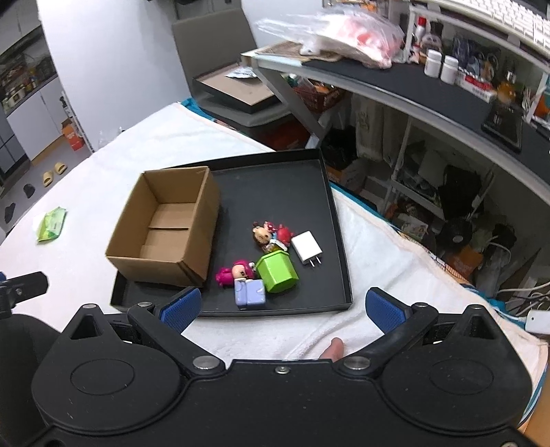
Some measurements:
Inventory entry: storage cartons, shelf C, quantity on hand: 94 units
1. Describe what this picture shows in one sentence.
A black gripper is held above a white-covered surface with a black tray holding an open box and several small colourful objects, next to a cluttered desk.
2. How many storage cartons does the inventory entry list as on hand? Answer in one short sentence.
The entry lists 94 units on hand.
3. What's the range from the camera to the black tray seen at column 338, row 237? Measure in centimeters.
43.1 centimetres
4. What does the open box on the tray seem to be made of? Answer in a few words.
Brown cardboard
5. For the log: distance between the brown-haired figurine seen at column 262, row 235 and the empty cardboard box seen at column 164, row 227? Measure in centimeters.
20.7 centimetres
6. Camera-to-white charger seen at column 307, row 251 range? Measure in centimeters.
41.5 centimetres
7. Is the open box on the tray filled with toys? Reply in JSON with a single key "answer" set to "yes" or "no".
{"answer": "no"}
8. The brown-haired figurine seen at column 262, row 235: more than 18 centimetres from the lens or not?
yes
